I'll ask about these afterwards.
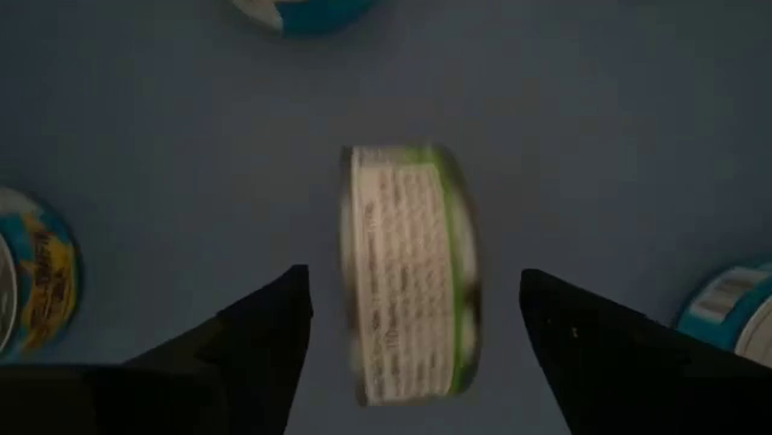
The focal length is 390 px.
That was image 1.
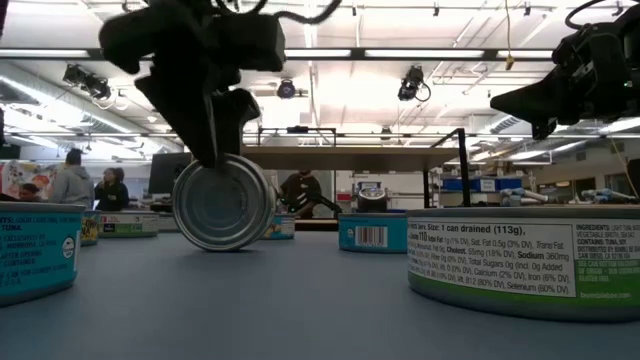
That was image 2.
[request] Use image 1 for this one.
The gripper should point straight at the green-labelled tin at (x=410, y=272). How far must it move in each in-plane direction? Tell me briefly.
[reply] Move the gripper 5mm left and 12mm up.
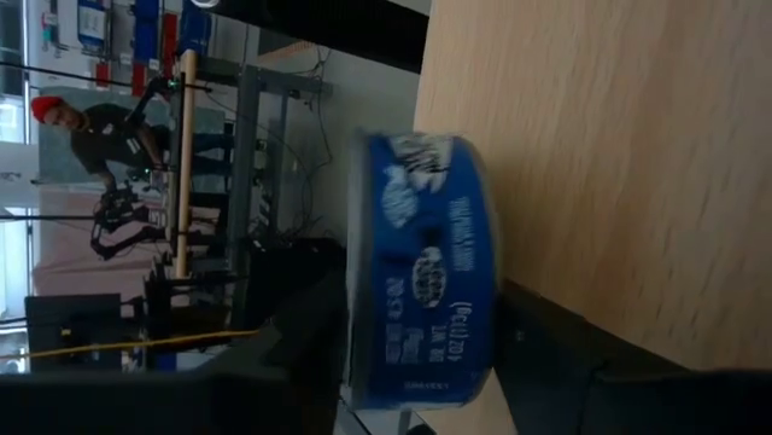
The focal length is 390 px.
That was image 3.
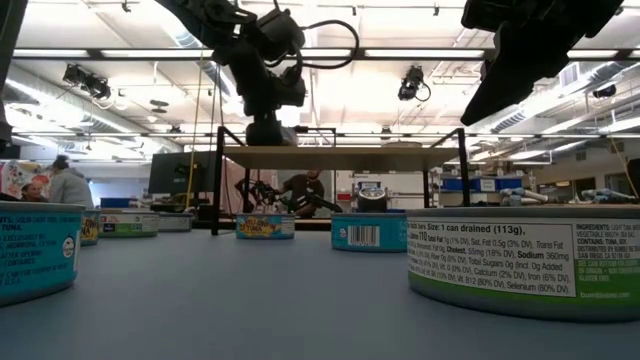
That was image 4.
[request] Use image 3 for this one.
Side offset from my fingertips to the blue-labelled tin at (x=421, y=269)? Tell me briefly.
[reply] About 3mm left, I think.
